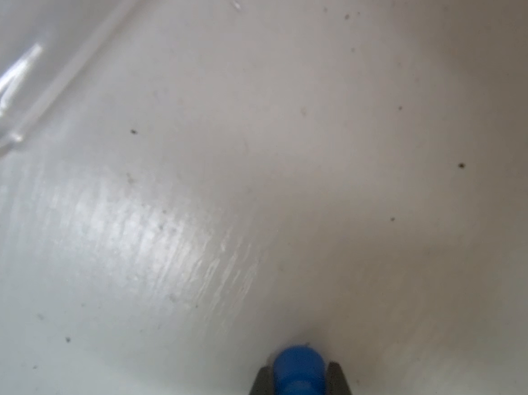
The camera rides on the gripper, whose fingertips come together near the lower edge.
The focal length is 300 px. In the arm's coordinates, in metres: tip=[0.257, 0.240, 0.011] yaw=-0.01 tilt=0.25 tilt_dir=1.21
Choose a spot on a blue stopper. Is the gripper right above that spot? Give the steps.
Blue stopper: at (298, 365)
Where the gripper would land: (294, 384)
Offset right in the picture ≈ 0.002 m
Offset up in the picture ≈ 0.007 m
Picture right, in the arm's axes = (cos(yaw), sin(yaw)) = (cos(-0.01), sin(-0.01)) = (1.000, -0.010)
Picture up, in the arm's axes = (-sin(yaw), cos(yaw)) = (0.010, 1.000)
Move = offset right · picture right + offset up · picture up = 0.002 · (1.000, -0.010) + 0.007 · (0.010, 1.000) = (0.002, 0.007) m
New position = tip + move = (0.257, 0.240) + (0.002, 0.007) = (0.259, 0.247) m
Length of the move = √(0.002² + 0.007²) = 0.007 m
Lined up (within 0.02 m)? 0.007 < 0.02, so yes
